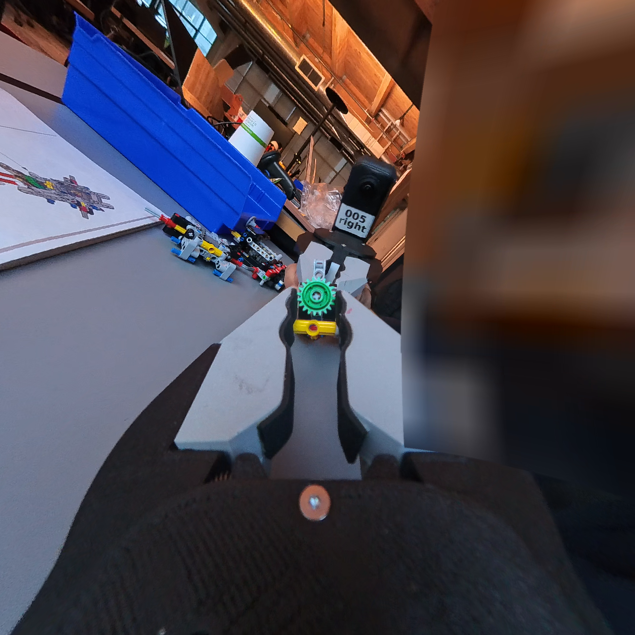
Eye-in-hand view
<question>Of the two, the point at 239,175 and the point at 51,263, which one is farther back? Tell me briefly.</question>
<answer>That's the point at 239,175.</answer>
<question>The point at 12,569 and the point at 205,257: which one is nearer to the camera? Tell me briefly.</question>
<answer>The point at 12,569 is nearer the lens.</answer>
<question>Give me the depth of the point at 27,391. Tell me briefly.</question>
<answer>Its depth is about 11.3 centimeters.</answer>
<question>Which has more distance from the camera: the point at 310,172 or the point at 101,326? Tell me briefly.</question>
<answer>I think the point at 310,172.</answer>
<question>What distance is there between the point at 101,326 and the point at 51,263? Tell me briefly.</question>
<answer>My estimate is 5.5 centimeters.</answer>
